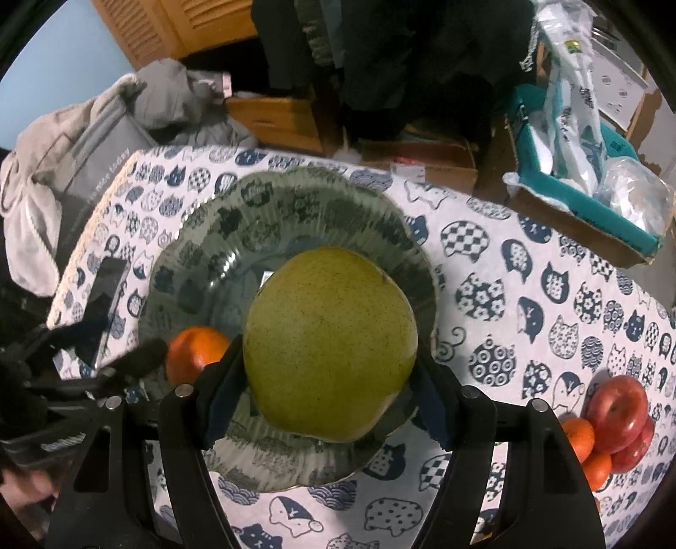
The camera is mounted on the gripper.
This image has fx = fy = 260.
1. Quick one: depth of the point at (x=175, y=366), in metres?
0.163
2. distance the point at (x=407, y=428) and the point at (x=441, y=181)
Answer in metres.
0.512
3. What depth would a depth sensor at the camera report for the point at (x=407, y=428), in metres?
0.147
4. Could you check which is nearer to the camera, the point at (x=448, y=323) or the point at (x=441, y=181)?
point at (x=448, y=323)
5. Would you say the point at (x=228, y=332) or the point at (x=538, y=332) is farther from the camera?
point at (x=228, y=332)
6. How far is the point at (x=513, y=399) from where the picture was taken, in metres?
0.140
